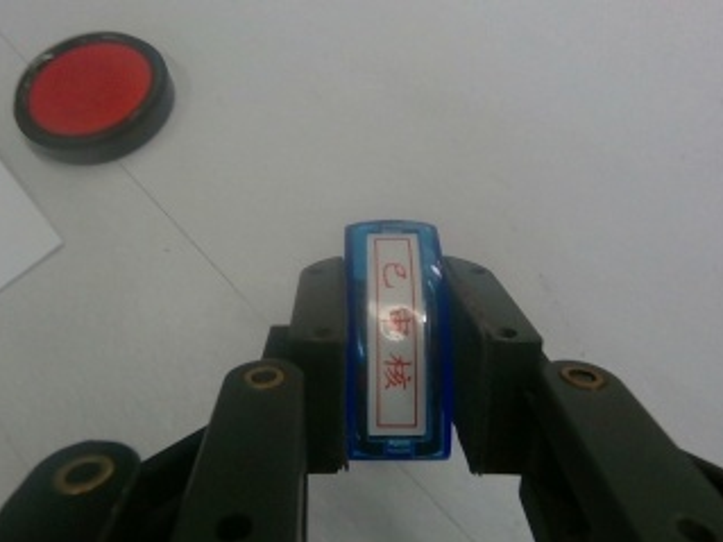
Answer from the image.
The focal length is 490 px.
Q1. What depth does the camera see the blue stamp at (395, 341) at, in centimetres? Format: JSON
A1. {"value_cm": 8}

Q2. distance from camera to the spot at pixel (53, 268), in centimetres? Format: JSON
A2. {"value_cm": 19}

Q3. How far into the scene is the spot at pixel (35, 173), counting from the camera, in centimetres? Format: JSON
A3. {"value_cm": 21}

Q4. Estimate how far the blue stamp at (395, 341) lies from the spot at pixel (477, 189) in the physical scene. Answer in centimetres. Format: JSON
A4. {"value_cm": 13}

